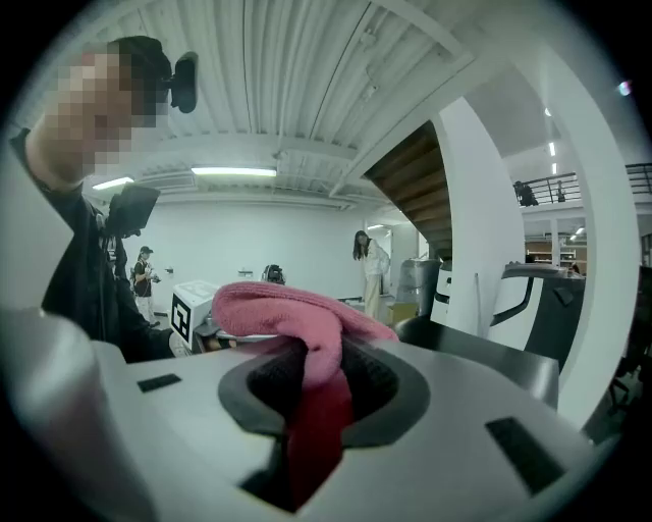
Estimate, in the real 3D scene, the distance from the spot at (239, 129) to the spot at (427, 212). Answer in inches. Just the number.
119.9

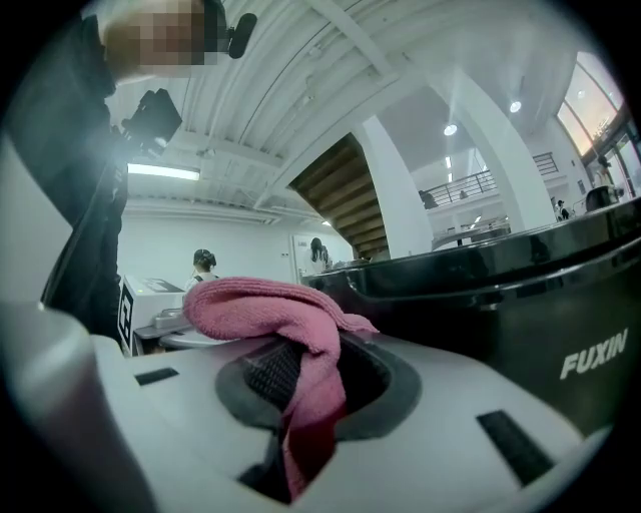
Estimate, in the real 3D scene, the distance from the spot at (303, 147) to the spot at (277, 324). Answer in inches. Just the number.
79.1

